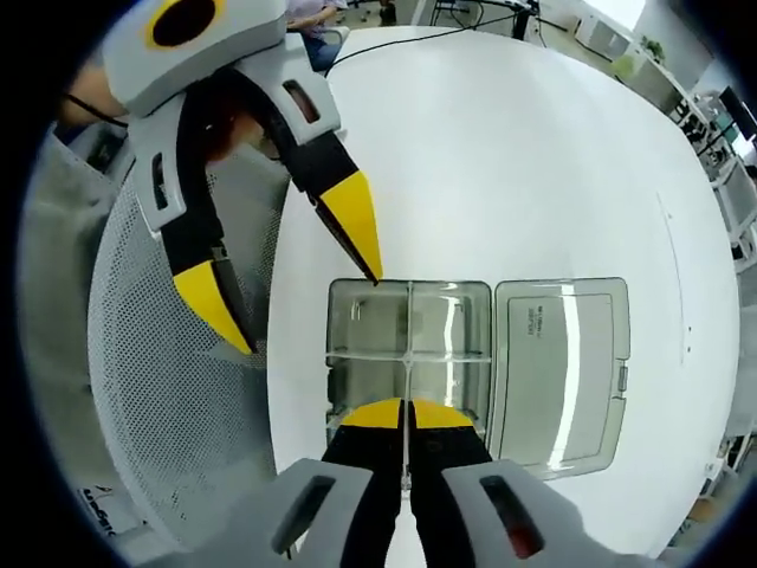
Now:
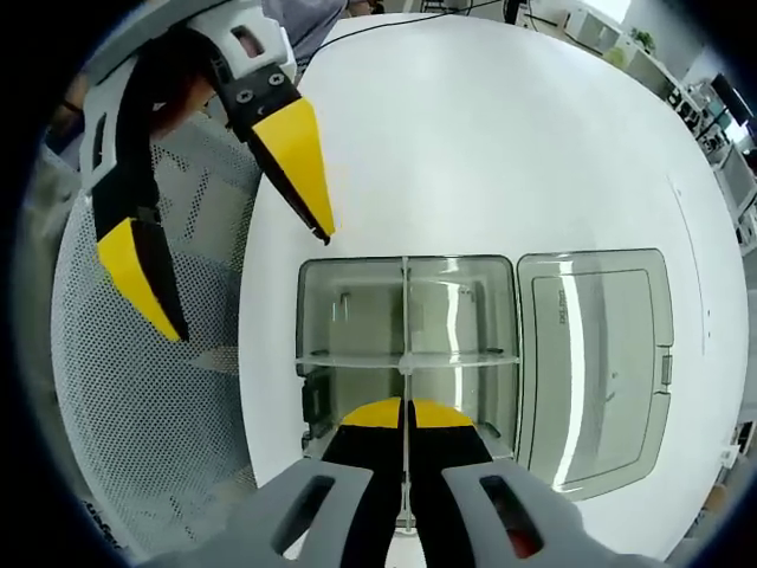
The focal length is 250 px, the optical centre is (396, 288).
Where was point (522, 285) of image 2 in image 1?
[498, 304]
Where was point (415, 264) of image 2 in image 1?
[418, 285]
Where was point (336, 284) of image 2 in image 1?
[355, 294]
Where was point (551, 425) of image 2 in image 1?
[519, 414]
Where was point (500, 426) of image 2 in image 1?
[479, 411]
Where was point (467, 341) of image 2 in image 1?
[457, 343]
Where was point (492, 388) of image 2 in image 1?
[475, 380]
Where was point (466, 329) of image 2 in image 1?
[457, 334]
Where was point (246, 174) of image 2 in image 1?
[268, 188]
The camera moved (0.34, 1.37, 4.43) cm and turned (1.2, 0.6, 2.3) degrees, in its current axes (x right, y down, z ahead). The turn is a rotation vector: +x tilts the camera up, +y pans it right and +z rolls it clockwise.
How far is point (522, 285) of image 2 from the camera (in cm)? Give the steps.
In image 1: (498, 304)
Lens distortion: too large to triangulate
Depth ≈ 13.3 cm
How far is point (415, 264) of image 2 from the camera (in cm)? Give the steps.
In image 1: (418, 285)
Lens distortion: small
Without the rotation = (418, 285) rotated by (-1.2, -0.6, -2.3) degrees = (415, 289)
Shift in y = 289 - 264 = 25 px
Pixels from centre = 289 - 288 = 1 px
Depth = (focal length · move down - pixels from centre · move ahead) / shift = (250 · 1.37 - 1 · 4.43) / 25 = (342.5 - 4.43) / 25 = 338.07 / 25 = 13.5 cm
